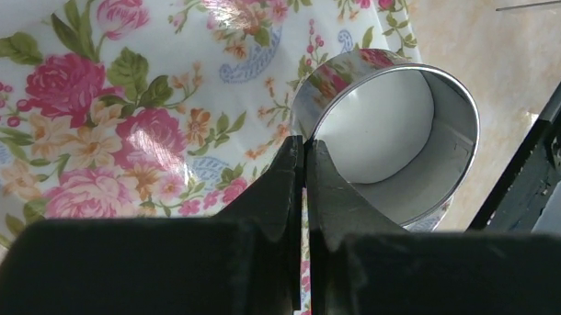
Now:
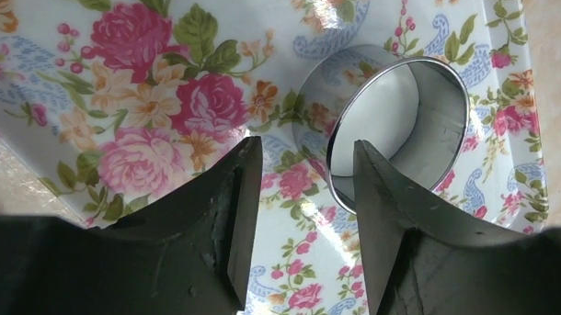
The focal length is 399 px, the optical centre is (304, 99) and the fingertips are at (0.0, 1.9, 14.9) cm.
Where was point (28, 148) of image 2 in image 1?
out of view
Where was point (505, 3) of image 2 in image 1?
[394, 14]
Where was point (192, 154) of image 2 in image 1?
[137, 186]
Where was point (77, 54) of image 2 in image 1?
[13, 108]
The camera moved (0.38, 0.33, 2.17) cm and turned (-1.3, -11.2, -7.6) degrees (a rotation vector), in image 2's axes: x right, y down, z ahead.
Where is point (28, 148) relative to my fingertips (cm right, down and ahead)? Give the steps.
Match in image 1: out of view, so can't triangulate
Depth by eye ≈ 13.6 cm
Right of the camera ≈ -9.6 cm
Down from the camera ≈ 1.7 cm
From the fingertips = (right, down, depth) − fingertips = (-9.6, 1.7, 13.6) − (0.0, 1.9, 14.9) = (-9.6, -0.2, -1.3) cm
If I closed now, would that point be between the fingertips? no
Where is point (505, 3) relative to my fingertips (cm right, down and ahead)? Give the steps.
Match in image 1: (394, 14)
Lens distortion: small, but the shift is too small to rely on once the turn is undone
Depth by eye ≈ 20.3 cm
Right of the camera = (x − centre x) × depth / focal length = (505 − 304) × 20.3 / 399 = 10.2 cm
Down from the camera = (y − centre y) × depth / focal length = (3 − 99) × 20.3 / 399 = -4.9 cm
From the fingertips = (right, down, depth) − fingertips = (10.2, -4.9, 20.3) − (0.0, 1.9, 14.9) = (10.2, -6.8, 5.4) cm
If I closed now, would that point be between the fingertips? no
